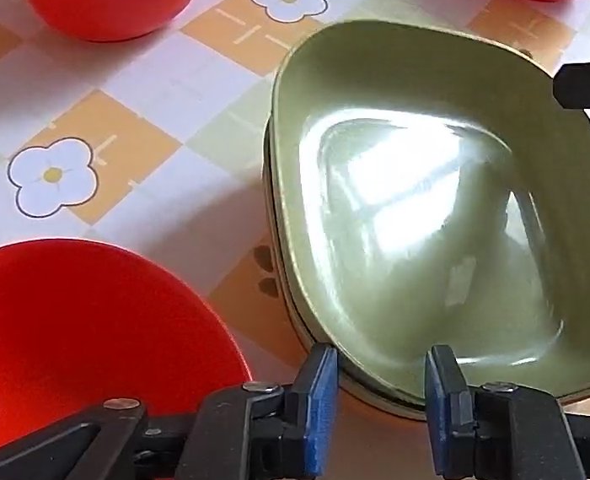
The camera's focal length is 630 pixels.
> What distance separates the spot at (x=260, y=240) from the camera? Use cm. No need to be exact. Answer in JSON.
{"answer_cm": 25}
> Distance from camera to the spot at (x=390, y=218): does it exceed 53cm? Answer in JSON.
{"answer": false}
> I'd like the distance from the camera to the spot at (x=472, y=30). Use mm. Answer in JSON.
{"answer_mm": 341}
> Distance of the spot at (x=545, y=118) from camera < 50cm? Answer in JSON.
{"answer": true}
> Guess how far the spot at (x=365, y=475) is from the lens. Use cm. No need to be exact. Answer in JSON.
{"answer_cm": 20}
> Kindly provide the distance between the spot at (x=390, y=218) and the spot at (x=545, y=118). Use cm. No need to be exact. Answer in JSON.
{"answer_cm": 8}
